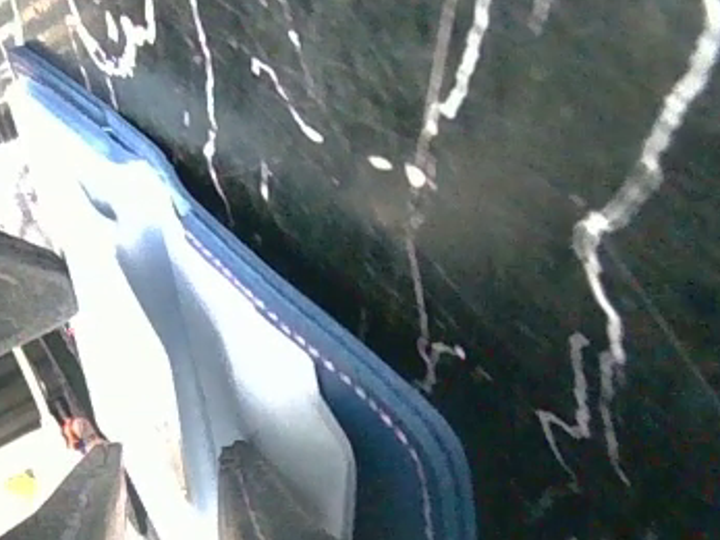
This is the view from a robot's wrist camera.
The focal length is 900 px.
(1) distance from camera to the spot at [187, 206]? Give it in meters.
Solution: Roughly 0.131 m from the viewpoint.
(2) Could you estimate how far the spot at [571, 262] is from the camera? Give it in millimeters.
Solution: 73 mm or so.
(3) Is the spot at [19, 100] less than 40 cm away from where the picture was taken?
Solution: Yes
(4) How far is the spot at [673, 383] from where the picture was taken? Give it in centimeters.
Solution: 6.9 cm or so.
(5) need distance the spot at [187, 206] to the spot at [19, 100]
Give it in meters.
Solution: My estimate is 0.074 m.
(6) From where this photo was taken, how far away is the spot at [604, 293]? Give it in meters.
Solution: Close to 0.071 m.
